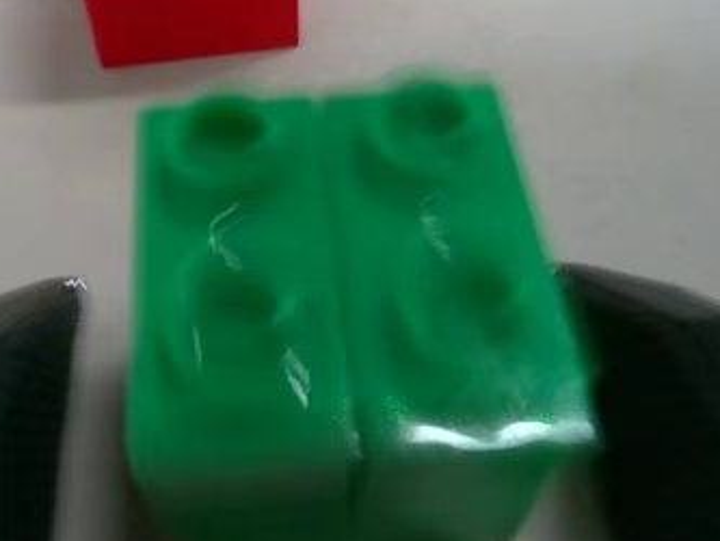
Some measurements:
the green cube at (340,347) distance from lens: 2.8 in
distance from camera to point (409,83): 3.4 in
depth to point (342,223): 3.0 in
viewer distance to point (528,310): 2.9 in
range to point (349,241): 3.0 in
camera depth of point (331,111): 3.3 in
